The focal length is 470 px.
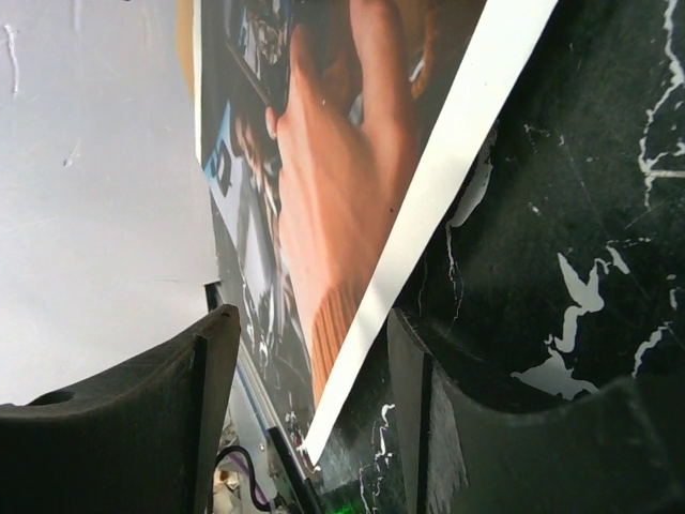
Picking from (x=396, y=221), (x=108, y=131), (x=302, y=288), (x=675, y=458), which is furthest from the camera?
(x=108, y=131)

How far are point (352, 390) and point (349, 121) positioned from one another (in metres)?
0.13

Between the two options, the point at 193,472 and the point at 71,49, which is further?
the point at 71,49

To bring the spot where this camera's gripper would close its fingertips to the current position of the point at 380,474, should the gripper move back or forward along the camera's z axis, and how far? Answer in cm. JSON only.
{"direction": "forward", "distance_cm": 6.6}

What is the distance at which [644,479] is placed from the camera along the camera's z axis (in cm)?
3.3

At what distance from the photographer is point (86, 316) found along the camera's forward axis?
0.52m

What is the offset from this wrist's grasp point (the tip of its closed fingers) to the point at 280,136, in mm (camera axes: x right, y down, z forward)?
(-20, -78, 79)

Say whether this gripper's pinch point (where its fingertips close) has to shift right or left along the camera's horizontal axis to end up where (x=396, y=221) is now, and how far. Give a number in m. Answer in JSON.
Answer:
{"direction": "right", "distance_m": 0.027}

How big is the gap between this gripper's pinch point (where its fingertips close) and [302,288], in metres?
0.09

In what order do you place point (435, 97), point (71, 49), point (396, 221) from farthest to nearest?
point (71, 49) > point (396, 221) > point (435, 97)

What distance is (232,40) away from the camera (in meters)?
0.27

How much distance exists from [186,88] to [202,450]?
419 mm

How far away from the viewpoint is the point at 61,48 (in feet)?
1.28

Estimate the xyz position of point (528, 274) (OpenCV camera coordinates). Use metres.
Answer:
(0.043, 0.004, 0.109)

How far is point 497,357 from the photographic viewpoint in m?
0.12

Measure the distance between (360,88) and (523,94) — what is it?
6.4cm

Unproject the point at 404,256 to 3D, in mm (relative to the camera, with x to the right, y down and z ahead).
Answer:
(19, 0, 143)

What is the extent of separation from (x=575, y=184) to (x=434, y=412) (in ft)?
0.17

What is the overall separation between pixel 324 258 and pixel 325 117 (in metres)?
0.06

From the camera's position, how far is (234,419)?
0.62 metres

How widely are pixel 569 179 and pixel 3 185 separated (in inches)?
19.22

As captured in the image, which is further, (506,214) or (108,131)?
(108,131)

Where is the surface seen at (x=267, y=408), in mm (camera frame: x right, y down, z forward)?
(-72, 144, 438)

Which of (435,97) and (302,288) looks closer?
(435,97)

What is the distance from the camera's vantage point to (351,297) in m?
0.18

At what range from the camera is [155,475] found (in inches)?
2.99

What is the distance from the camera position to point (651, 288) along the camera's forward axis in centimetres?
8.3
